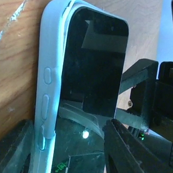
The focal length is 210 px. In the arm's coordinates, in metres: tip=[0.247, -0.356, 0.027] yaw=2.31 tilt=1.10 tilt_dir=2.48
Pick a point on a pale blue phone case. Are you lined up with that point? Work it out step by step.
Pale blue phone case: pixel (50, 51)
Where the gripper would land if it went straight down: (57, 128)
Offset right in the picture ~ 0.000 m
Offset up in the picture ~ 0.038 m
Picture right, in the arm's axes = (cos(yaw), sin(yaw)) = (cos(2.31), sin(2.31)) = (-0.674, 0.739)
Picture up, in the arm's axes = (-sin(yaw), cos(yaw)) = (-0.739, -0.674)
Move = offset right * picture right + offset up * picture up = 0.000 * (-0.674, 0.739) + 0.038 * (-0.739, -0.674) = (-0.028, -0.026) m
Target = tip + move = (0.247, -0.356) + (-0.028, -0.026) = (0.219, -0.382) m
Length of the move = sqrt((-0.028)**2 + (-0.026)**2) = 0.038 m
Lined up (within 0.02 m)? 0.038 >= 0.02, so no
